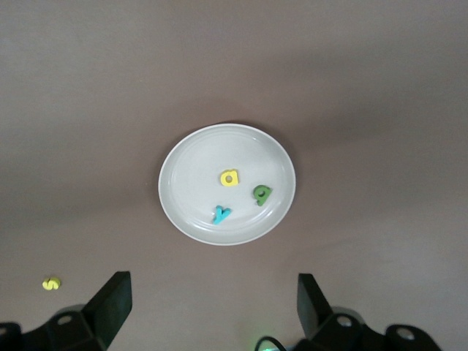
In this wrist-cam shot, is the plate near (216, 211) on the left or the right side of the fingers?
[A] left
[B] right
[A]
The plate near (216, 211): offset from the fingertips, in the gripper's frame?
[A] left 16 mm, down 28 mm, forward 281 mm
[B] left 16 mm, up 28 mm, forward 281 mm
[A]
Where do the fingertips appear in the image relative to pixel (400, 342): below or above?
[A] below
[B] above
[B]
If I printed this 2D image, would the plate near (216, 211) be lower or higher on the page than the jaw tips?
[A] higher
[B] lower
[A]
